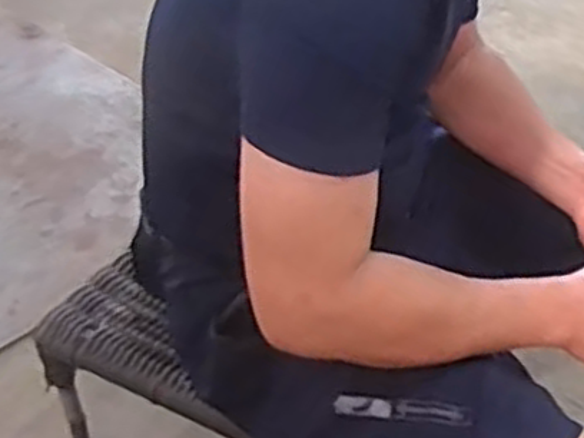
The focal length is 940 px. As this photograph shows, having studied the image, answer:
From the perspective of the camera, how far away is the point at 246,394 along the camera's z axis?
88.4 centimetres

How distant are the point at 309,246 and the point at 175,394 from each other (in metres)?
0.341

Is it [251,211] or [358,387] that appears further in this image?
[358,387]

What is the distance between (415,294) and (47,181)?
1.009 meters

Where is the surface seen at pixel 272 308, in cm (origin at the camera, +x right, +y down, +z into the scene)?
(-1.4, 6.9, 73.5)

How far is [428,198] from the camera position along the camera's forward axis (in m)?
0.933

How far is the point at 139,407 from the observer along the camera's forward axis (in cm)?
120.7

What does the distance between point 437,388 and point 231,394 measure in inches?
8.09

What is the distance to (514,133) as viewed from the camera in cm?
101.8

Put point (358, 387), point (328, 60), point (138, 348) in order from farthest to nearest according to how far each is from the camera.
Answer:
point (138, 348) > point (358, 387) > point (328, 60)

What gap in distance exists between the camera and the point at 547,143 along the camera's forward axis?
0.998 m

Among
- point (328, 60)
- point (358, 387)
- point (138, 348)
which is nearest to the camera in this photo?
point (328, 60)

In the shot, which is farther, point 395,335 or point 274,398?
point 274,398

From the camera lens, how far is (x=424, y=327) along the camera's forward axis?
76.7 cm

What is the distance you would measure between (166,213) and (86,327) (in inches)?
6.72

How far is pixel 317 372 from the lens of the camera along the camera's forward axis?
32.85 inches

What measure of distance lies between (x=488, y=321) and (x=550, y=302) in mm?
63

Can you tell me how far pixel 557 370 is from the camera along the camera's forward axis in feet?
3.905

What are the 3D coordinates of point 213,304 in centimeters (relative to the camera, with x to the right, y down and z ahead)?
(-7.2, 7.9, 88.8)

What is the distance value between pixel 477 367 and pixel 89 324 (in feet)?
1.459

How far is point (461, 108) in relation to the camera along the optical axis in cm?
104.9

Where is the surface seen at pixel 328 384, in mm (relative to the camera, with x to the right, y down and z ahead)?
(32, 143, 826)
